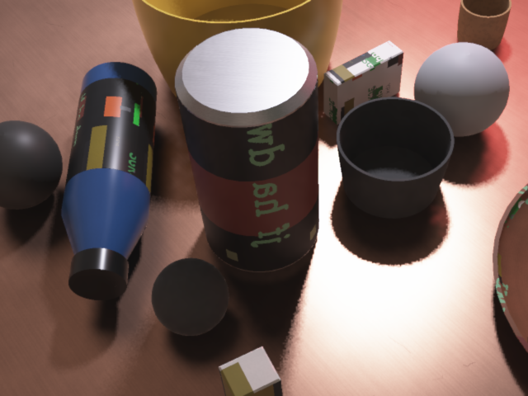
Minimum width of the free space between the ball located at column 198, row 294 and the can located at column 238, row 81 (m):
0.015
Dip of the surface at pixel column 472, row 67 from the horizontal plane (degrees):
22
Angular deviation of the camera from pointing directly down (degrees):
39
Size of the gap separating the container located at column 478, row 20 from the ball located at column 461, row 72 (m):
0.044
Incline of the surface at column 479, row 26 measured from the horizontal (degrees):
89
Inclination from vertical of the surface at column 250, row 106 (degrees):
90
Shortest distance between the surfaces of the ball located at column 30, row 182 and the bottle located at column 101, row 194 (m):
0.006
